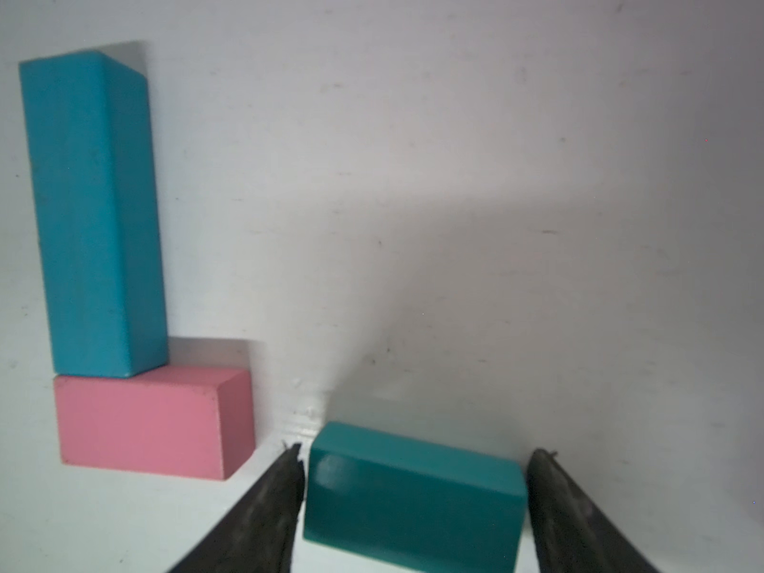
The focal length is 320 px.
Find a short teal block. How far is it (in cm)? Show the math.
Pixel: (415, 504)
Opposite edges: (308, 481), (521, 527)
Apparent size = √((521 - 308)² + (527 - 481)²) = 218 px
Actual size ≈ 5.8 cm
Distance from the camera = focal length · actual size / apparent size = 320 · 5.8 / 218 = 8.5 cm
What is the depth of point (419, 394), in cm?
9.9
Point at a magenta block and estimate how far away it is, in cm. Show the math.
Pixel: (170, 420)
Opposite edges: (57, 416), (253, 425)
Apparent size = √((253 - 57)² + (425 - 416)²) = 196 px
Actual size ≈ 6.1 cm
Distance from the camera = focal length · actual size / apparent size = 320 · 6.1 / 196 = 10.0 cm
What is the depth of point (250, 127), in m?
0.10
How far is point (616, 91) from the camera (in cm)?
8.3
